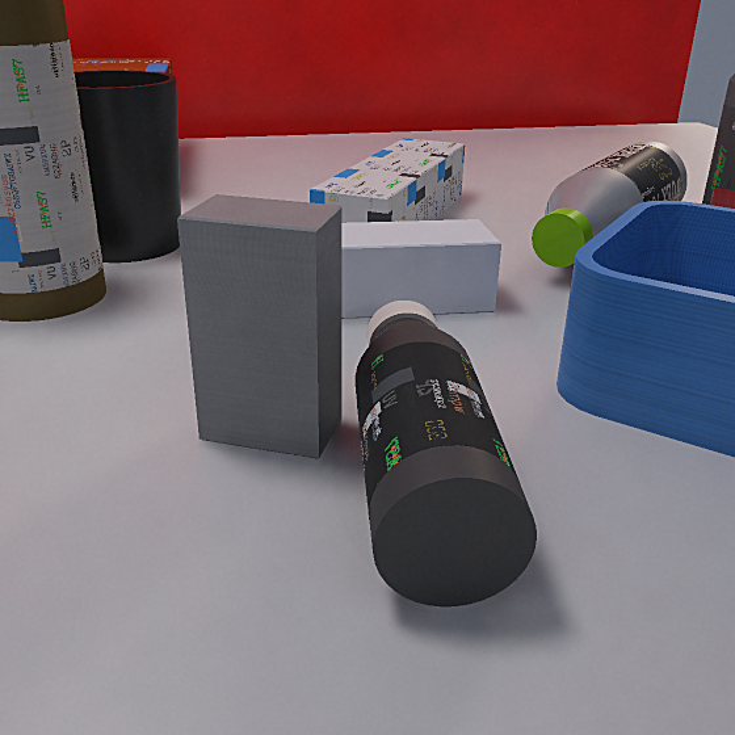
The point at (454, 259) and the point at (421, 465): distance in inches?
7.8
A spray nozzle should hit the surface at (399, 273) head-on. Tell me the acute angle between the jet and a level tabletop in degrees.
0
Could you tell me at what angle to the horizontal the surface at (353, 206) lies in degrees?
90
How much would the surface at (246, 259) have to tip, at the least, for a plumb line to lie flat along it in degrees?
0
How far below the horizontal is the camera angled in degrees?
28
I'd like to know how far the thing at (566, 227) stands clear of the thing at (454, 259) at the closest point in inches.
1.2
